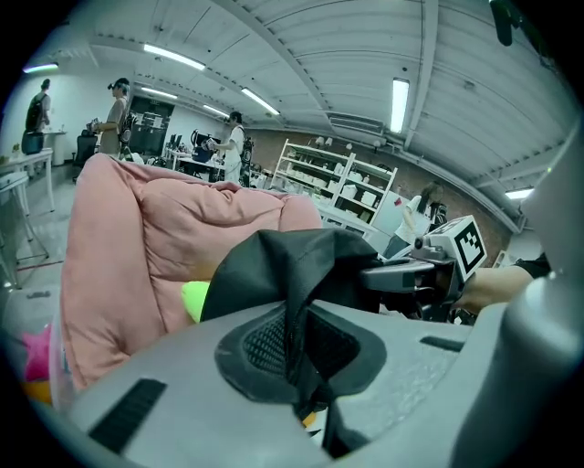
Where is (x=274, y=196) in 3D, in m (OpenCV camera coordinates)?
(-0.066, -0.118, 0.445)

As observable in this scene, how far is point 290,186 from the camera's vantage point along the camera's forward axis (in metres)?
3.738

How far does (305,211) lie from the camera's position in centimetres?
48.7

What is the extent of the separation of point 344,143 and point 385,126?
1136 mm

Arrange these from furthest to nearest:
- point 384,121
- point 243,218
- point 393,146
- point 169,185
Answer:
1. point 393,146
2. point 384,121
3. point 243,218
4. point 169,185

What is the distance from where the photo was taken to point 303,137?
3724mm

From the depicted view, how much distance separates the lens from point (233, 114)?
5.427 ft

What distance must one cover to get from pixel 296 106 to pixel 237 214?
4.279 meters

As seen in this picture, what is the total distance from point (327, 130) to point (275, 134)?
1768 mm

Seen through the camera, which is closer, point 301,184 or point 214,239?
point 214,239

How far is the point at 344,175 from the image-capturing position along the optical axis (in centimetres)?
303.3

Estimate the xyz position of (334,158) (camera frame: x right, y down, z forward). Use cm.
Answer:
(102.5, -187.8, 317.2)

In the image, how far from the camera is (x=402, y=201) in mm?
2438

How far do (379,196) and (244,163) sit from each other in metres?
2.824

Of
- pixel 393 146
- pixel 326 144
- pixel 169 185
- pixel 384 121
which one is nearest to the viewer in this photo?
pixel 169 185

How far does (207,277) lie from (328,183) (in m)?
3.535

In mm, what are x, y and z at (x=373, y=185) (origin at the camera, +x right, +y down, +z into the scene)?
(1846, -1101, 2840)

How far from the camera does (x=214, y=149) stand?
174.5 cm

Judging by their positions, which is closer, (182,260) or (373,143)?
(182,260)

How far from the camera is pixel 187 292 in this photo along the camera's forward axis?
0.203 meters

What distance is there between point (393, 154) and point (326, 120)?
1.959 meters

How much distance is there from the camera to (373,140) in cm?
268.6

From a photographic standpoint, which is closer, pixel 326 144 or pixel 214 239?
pixel 214 239
